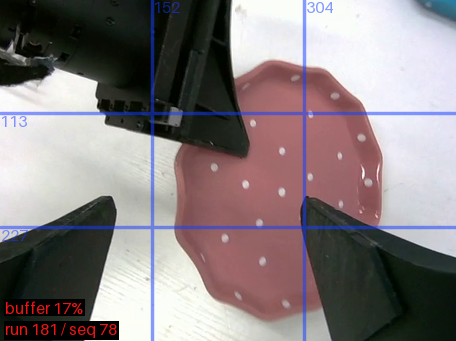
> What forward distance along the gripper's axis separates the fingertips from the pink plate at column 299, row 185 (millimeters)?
70 mm
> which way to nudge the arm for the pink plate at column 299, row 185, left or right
right
